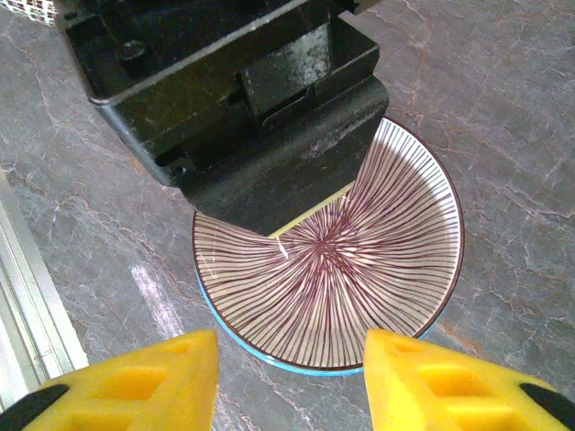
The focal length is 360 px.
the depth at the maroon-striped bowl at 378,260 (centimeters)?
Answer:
It's roughly 18.3 cm from the lens.
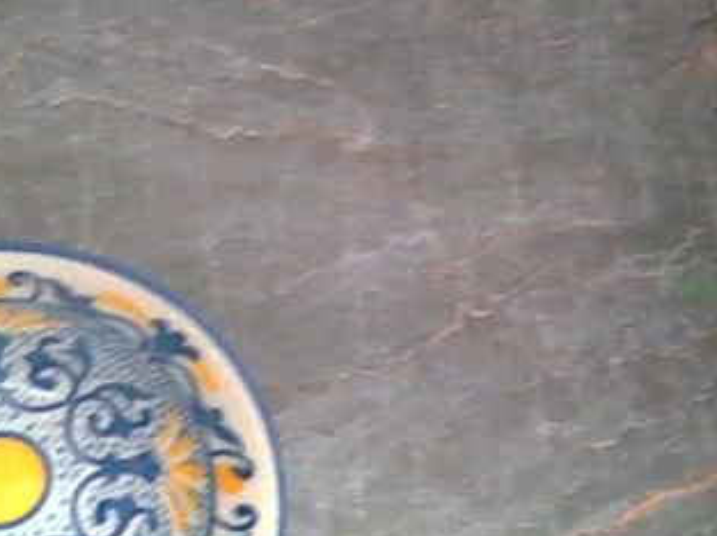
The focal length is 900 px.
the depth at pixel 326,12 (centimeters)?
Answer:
It's roughly 29.3 cm from the lens.
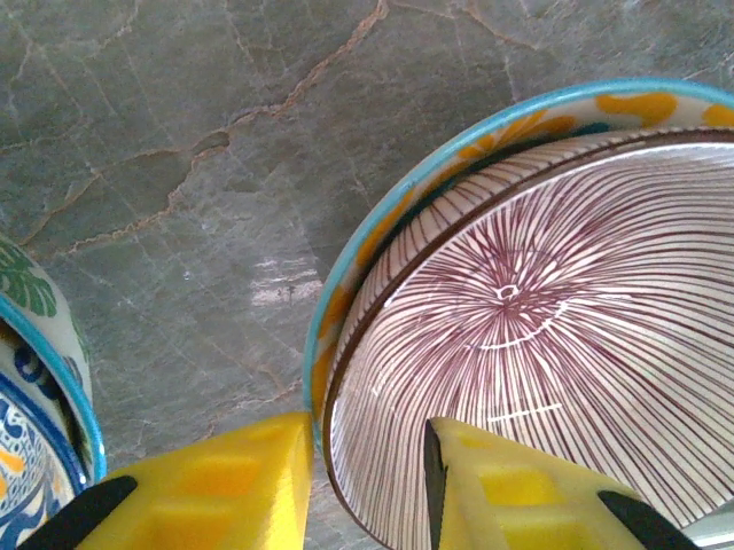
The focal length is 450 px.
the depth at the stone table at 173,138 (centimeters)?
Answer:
It's roughly 12.0 cm from the lens.
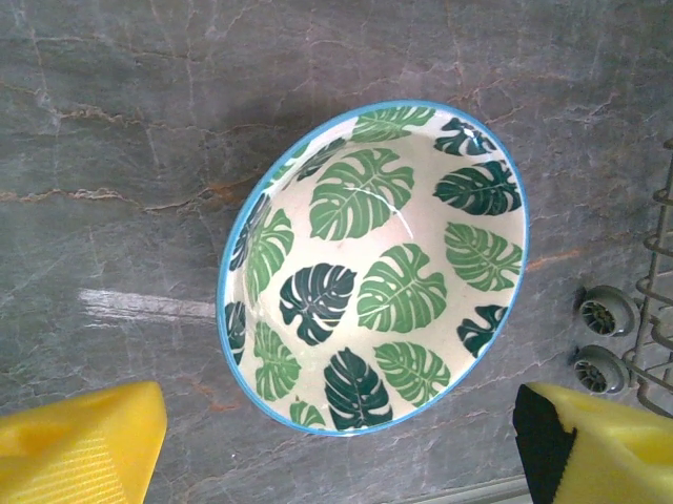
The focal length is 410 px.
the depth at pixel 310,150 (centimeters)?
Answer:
It's roughly 11.7 cm from the lens.
